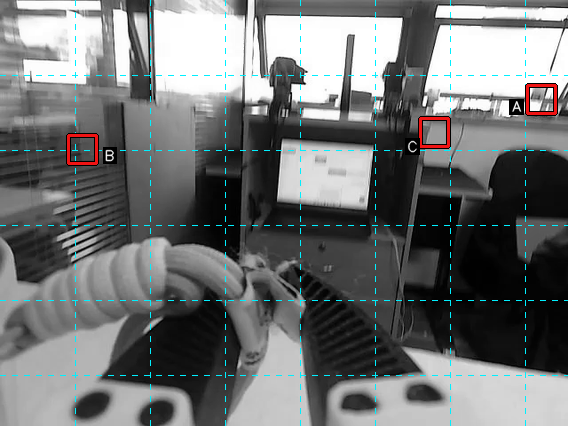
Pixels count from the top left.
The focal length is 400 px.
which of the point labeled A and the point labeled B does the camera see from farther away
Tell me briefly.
The point labeled A sits farther back.
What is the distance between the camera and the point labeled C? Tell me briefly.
Its depth is about 2.16 m.
